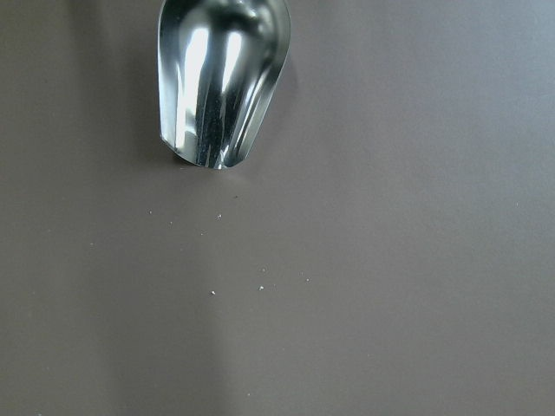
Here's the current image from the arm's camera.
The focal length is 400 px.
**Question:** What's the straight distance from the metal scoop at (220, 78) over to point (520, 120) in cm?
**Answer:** 25.0 centimetres.

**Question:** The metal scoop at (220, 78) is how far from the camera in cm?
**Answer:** 30.9 centimetres.

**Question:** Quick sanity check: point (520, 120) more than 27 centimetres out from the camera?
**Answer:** Yes.

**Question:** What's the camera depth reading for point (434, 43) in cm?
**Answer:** 33.4 centimetres.

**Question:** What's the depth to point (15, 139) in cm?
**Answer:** 32.7 centimetres.

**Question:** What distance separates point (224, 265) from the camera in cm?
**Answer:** 32.9 centimetres.

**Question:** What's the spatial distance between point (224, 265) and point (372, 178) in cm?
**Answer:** 14.2 centimetres.

